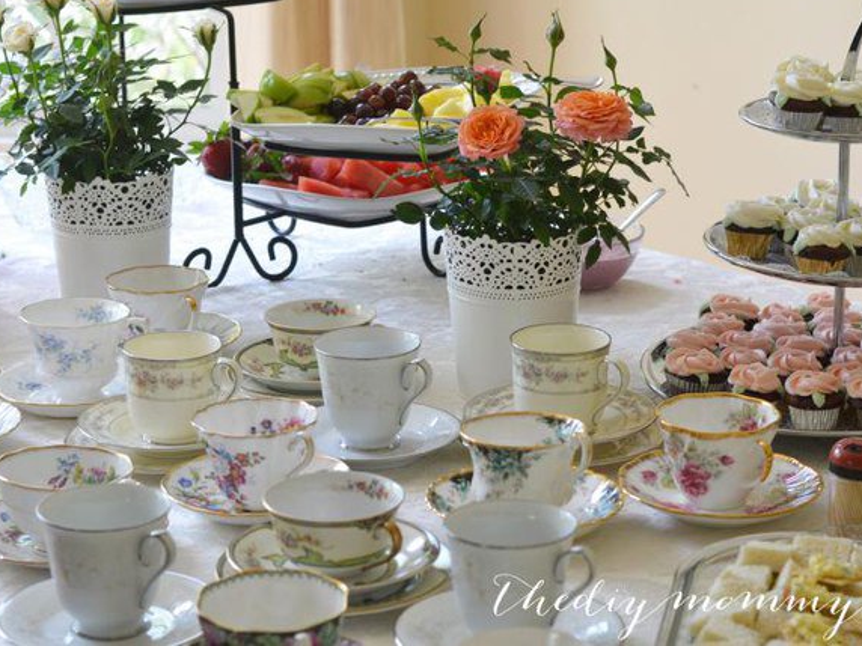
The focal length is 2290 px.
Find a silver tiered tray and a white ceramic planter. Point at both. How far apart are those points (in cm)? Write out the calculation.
Silver tiered tray: at (828, 279), depth: about 178.2 cm
White ceramic planter: at (505, 300), depth: about 186.5 cm
Difference across the image: about 24.8 cm
Depth difference = 186.5 - 178.2 = 8.3 cm
Distance = sqrt(difference across the image^2 + depth difference^2) = sqrt(24.8^2 + 8.3^2) = 26.2 cm
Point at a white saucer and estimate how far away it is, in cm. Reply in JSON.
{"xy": [757, 508], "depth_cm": 163.8}
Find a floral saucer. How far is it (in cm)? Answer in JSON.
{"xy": [357, 583], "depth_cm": 151.0}
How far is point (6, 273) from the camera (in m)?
2.303
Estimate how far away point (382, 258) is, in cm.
236.6
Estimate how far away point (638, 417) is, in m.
1.804
